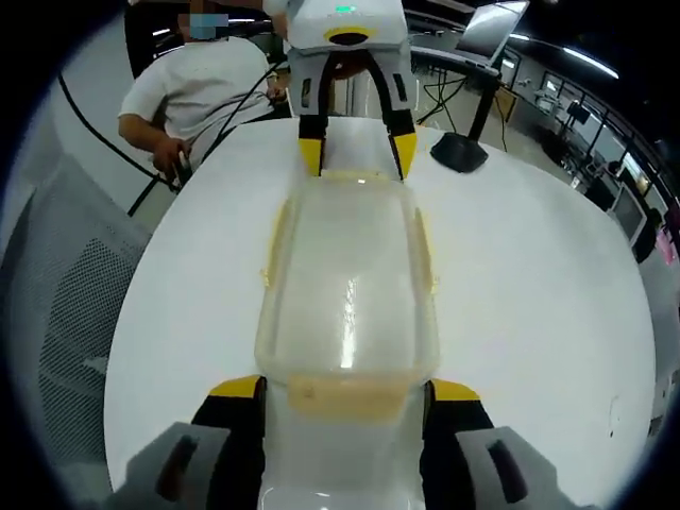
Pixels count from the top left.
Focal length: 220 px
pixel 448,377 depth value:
0.122 meters
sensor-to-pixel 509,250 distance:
0.176 meters
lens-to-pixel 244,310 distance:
0.144 meters
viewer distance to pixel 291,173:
0.219 meters
